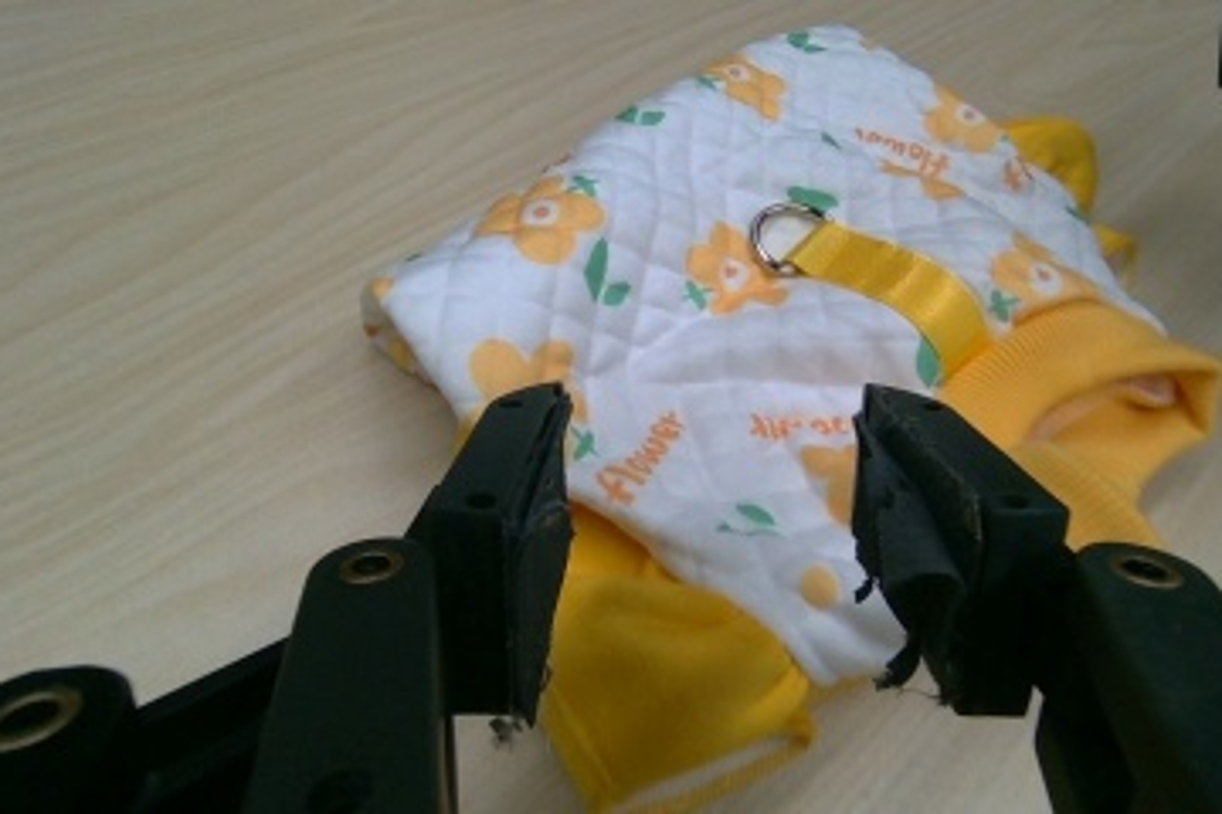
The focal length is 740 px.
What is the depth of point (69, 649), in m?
0.14
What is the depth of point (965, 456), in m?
0.08
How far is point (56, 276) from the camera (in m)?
0.19
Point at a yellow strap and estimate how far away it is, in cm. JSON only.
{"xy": [853, 262], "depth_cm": 18.2}
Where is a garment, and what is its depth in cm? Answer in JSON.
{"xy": [599, 289], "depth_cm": 16.1}
